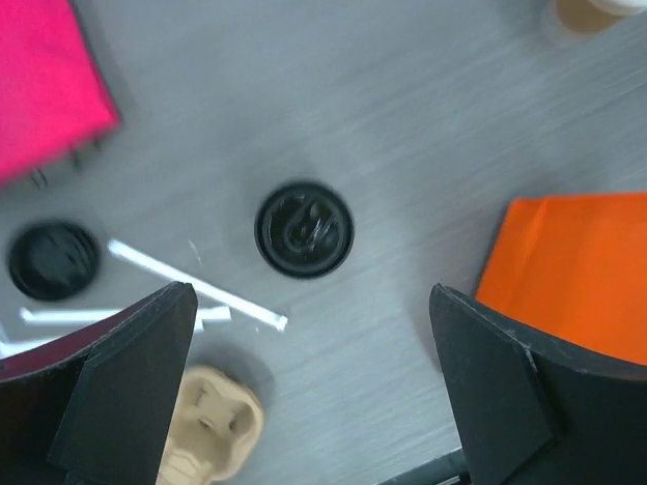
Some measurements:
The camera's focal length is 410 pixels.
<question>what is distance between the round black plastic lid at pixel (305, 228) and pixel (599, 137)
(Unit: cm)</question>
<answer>34.7</answer>
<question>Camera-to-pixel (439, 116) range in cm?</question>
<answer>44.5</answer>
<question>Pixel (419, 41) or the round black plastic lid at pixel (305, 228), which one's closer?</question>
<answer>round black plastic lid at pixel (305, 228)</answer>
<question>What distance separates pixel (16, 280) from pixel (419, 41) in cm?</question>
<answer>50.6</answer>
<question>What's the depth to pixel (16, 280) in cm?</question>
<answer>42.9</answer>
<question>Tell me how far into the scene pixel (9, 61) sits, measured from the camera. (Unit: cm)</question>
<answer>39.8</answer>
